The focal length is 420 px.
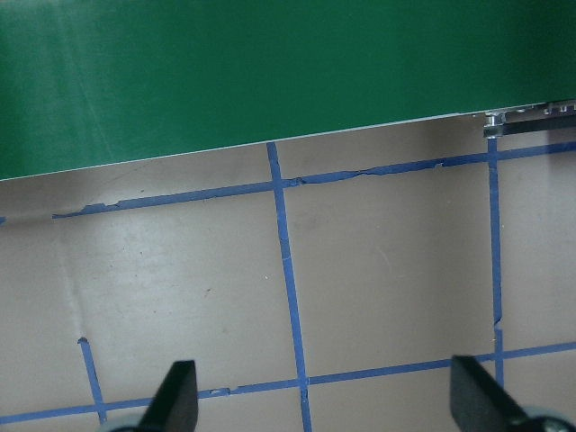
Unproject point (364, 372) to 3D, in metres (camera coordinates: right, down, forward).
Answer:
(0.090, 0.188, 0.503)

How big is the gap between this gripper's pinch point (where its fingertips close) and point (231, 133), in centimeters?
26.0

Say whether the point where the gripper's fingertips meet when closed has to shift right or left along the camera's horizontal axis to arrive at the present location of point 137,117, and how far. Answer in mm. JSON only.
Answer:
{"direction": "left", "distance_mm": 147}

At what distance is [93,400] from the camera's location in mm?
502

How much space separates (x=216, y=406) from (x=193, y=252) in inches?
7.65

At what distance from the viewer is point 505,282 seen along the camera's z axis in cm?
48.6

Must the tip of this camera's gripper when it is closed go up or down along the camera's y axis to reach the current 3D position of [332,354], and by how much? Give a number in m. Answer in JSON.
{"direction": "down", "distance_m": 0.106}

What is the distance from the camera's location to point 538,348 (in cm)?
50.3

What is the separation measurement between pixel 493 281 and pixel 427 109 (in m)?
0.233

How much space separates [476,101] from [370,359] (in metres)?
0.310

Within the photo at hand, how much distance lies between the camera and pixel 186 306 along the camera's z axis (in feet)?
1.583

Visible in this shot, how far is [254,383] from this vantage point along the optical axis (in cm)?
50.3

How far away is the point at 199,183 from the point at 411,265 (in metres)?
0.257

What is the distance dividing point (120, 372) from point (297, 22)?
0.431 metres

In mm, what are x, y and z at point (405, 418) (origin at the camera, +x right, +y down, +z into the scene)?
(142, 249, 515)

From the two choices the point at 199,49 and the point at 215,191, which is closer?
the point at 199,49

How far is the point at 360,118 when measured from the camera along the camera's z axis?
37.5 cm

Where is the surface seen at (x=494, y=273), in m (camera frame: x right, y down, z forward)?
(0.236, 0.066, 0.483)

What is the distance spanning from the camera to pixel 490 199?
0.467 metres

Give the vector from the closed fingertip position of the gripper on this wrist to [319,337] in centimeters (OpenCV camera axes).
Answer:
(2.4, 8.6, 33.3)

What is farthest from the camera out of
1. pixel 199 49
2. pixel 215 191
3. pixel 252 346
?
pixel 252 346

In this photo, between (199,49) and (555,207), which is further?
(555,207)

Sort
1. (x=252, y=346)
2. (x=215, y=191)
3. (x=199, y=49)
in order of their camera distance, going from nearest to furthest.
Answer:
(x=199, y=49)
(x=215, y=191)
(x=252, y=346)

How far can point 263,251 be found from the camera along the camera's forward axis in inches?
18.61

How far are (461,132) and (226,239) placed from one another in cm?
28.2

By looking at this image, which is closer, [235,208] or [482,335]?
[235,208]

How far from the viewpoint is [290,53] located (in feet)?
1.196
